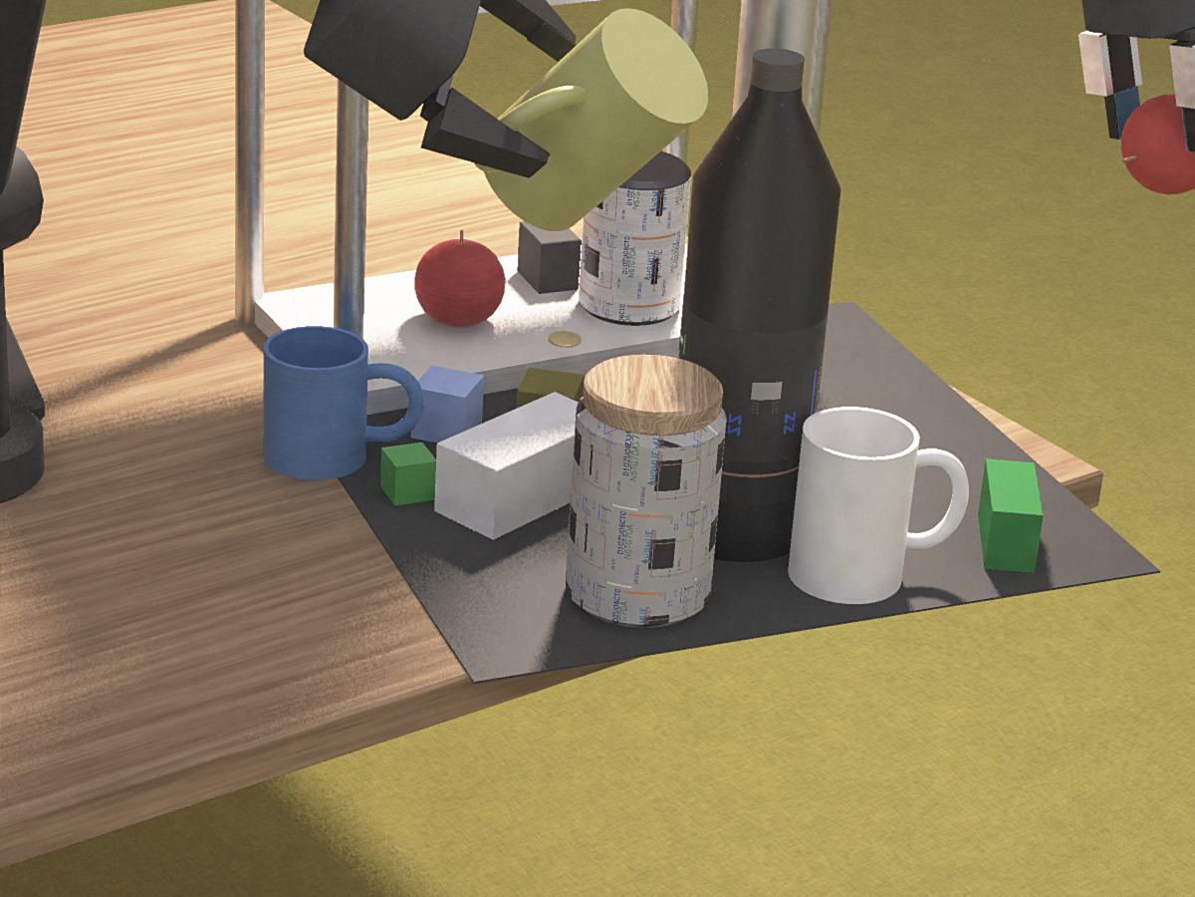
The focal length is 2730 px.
distance camera to the mug at <325, 403> ... 5.6 feet
the bottle at <762, 298> to the block at <508, 467> dist ... 0.6 feet
the spot at pixel <528, 511> depth (from camera) ... 5.6 feet
the block at <508, 467> range from camera ... 5.5 feet
the bottle at <762, 298> depth value ... 5.3 feet
the spot at pixel <854, 20> depth estimate ... 15.9 feet
more distant: the spot at pixel <655, 416> or the spot at pixel <236, 312> ... The spot at pixel <236, 312>
measured depth of the spot at pixel <663, 457> ... 5.1 feet
